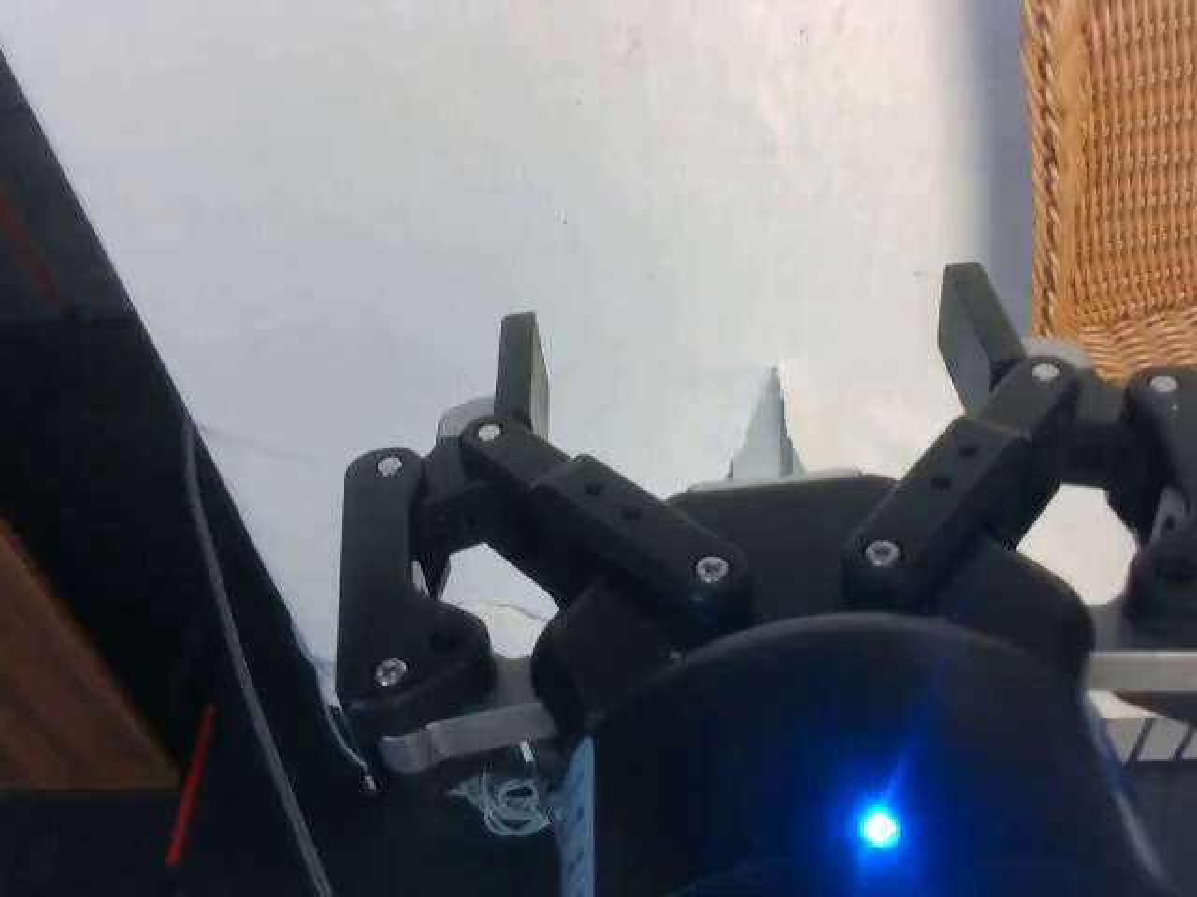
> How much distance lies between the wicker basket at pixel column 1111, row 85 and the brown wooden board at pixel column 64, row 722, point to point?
1.061 metres
